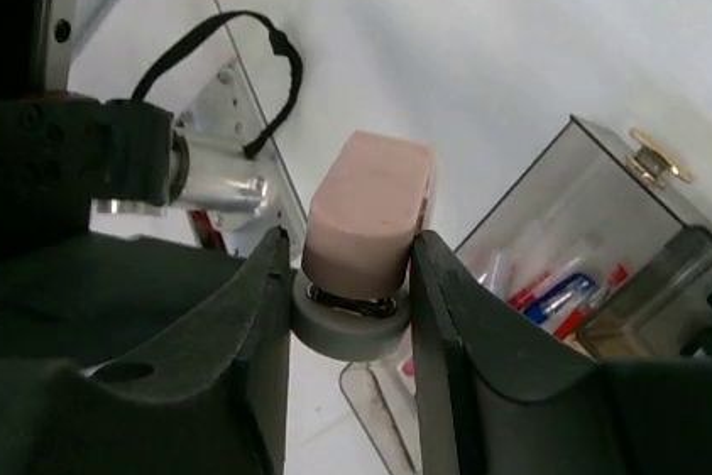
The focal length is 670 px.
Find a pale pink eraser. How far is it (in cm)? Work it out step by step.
Pixel: (372, 202)
Endpoints: (312, 205), (418, 228)
Span in the image = √((418 − 312)² + (228 − 205)²) = 108 px
Real span ≈ 2.1 cm
Depth = focal length × real span ÷ span in the image = 670 × 2.1 ÷ 108 = 13.0 cm
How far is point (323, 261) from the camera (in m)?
0.129
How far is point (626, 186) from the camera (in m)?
0.380
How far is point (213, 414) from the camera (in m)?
0.054
